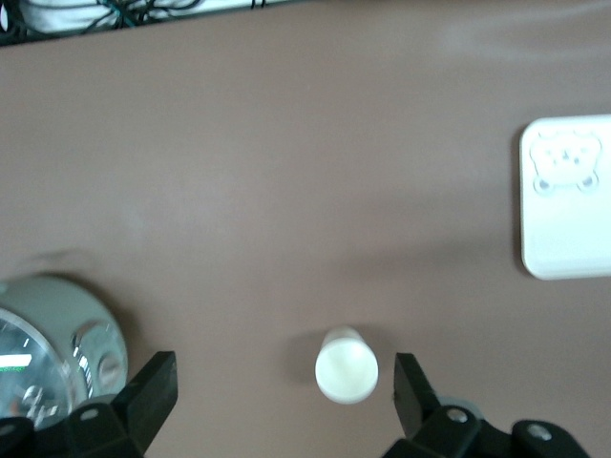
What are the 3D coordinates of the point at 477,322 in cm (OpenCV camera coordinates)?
(24.6, 12.9, 53.5)

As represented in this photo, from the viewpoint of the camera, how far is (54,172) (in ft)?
1.70

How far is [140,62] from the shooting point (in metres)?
0.51

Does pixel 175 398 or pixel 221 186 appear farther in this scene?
pixel 221 186

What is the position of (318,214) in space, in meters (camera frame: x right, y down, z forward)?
(0.014, -0.027, 0.524)

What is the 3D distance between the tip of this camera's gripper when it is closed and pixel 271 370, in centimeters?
40.2

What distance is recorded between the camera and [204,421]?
543 millimetres

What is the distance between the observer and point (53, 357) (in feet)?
1.31

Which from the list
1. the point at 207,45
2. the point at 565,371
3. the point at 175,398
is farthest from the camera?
the point at 565,371

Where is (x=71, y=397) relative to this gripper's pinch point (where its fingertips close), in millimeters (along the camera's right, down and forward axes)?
(-251, 119, 240)

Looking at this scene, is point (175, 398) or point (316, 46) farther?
point (316, 46)

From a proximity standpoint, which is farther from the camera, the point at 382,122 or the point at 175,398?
the point at 382,122

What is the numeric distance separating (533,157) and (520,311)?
221mm

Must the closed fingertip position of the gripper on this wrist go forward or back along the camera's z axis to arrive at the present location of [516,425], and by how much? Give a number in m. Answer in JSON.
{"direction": "back", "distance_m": 0.064}

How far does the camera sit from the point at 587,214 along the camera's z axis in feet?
1.72

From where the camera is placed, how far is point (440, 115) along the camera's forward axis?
0.52m

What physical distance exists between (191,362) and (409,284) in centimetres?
33.5

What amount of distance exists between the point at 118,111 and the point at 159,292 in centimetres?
26.1

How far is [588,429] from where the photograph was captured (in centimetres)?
54.7

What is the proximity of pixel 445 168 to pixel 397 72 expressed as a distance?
0.492 feet

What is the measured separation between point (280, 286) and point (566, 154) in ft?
1.47

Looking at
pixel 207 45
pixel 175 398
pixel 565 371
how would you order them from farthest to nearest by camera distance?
1. pixel 565 371
2. pixel 207 45
3. pixel 175 398

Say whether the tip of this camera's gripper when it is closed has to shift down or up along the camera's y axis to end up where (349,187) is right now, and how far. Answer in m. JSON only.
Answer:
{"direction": "up", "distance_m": 0.126}

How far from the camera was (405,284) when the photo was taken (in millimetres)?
531

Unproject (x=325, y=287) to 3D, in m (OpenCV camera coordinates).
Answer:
(0.024, 0.078, 0.531)

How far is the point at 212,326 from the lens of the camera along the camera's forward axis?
0.53m

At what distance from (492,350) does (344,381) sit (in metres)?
0.24
